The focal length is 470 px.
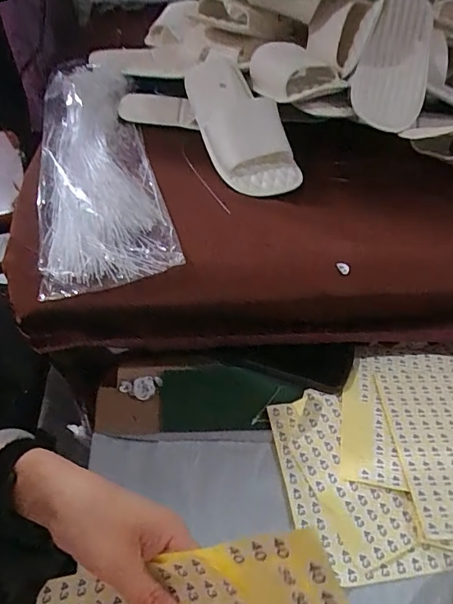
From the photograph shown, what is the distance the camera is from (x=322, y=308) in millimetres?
477

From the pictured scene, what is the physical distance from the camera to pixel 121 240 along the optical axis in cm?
46.9

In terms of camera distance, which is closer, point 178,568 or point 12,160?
point 178,568

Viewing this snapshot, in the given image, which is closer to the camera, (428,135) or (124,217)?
(124,217)

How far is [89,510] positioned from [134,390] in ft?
0.722

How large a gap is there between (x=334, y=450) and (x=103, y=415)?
23.4 cm

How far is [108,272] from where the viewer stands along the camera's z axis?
44.3 centimetres

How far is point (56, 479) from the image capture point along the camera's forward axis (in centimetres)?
30.0

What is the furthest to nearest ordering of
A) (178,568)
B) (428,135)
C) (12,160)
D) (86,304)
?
1. (12,160)
2. (428,135)
3. (86,304)
4. (178,568)

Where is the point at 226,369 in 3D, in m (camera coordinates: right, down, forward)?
(0.000, 0.075, 0.519)

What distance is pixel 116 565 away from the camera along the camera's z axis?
26.2 cm

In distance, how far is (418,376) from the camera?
1.660 feet

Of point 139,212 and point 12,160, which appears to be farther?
point 12,160

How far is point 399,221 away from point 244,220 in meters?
0.174

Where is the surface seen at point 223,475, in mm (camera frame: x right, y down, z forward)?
(-3, 166, 446)

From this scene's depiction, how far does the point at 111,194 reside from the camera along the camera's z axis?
0.519 m

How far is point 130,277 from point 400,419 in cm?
30.4

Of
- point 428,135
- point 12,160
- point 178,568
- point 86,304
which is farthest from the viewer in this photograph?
point 12,160

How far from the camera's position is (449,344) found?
0.532 metres

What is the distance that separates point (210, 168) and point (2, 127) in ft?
3.561

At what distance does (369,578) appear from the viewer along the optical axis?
379mm

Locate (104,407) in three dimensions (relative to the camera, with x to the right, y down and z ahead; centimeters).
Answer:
(-12.7, 11.0, 48.5)

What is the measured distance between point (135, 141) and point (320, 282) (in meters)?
0.359
